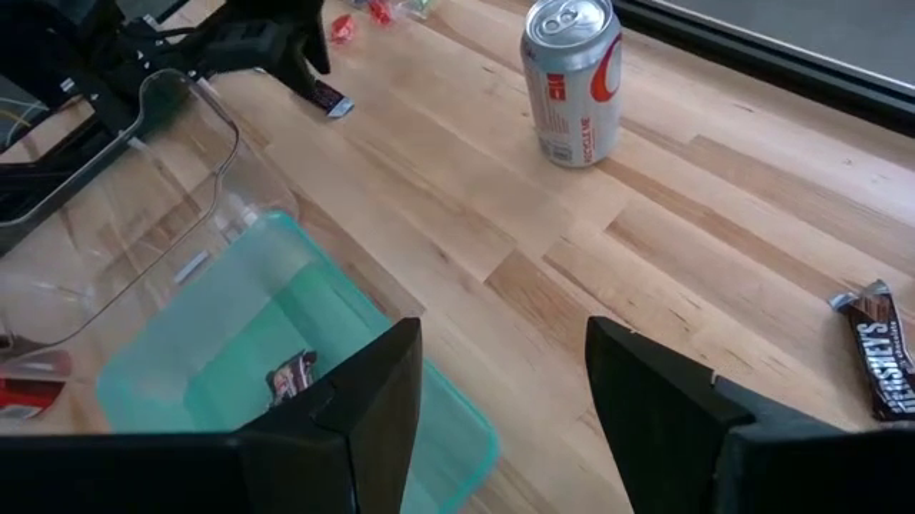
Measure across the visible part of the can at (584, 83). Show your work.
True size: about 6.2 cm
Edges: (528, 83), (619, 83)
Size in the image = 619 - 528 = 91 px
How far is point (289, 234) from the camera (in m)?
0.381
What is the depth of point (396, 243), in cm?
40.3
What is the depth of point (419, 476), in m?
0.316
